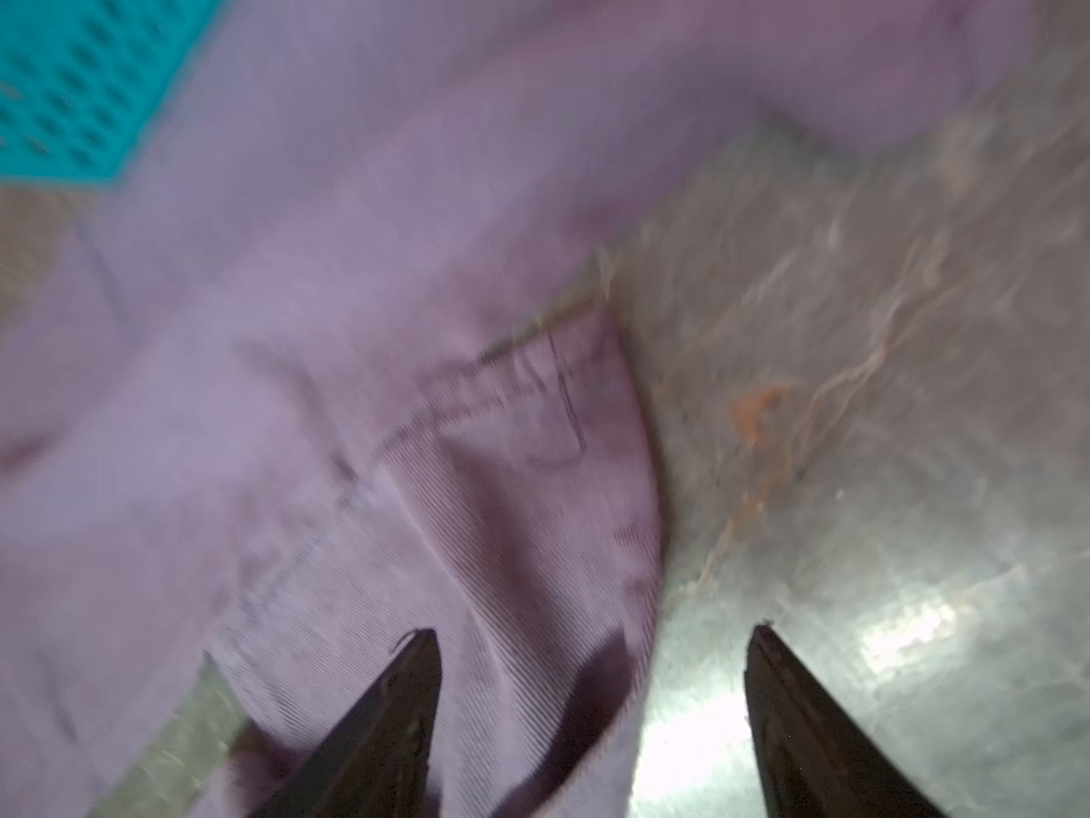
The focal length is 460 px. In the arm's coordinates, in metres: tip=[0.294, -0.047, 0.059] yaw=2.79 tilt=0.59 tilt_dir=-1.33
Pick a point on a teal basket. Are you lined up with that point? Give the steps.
Teal basket: at (56, 72)
Spot straight below the gripper: (642, 584)
Error right in the image ≈ -0.209 m
Error up in the image ≈ 0.164 m
Image right, in the arm's axes = (cos(yaw), sin(yaw)) = (cos(2.79), sin(2.79)) = (-0.939, 0.344)
Image up, in the arm's axes = (-sin(yaw), cos(yaw)) = (-0.344, -0.939)
Move = error right · image right + error up · image up = -0.209 · (-0.939, 0.344) + 0.164 · (-0.344, -0.939) = (0.140, -0.226) m
Target = tip + move = (0.294, -0.047) + (0.140, -0.226) = (0.434, -0.273) m
Length of the move = √(0.140² + (-0.226)²) = 0.266 m
Lined up (within 0.02 m)? 0.266 ≥ 0.02, so no
